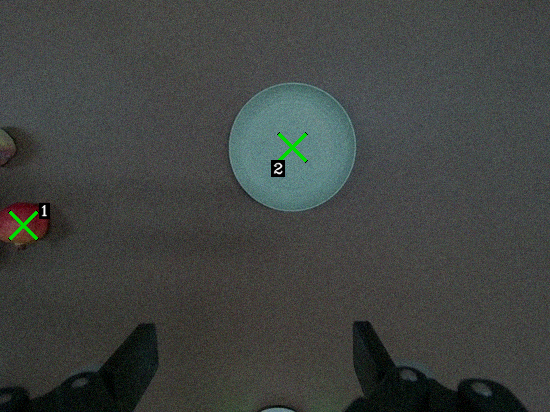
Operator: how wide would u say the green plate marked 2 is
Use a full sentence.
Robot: The width across the green plate marked 2 works out to 0.228 m.
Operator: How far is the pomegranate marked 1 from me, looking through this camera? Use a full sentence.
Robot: The depth at the pomegranate marked 1 is 0.591 m.
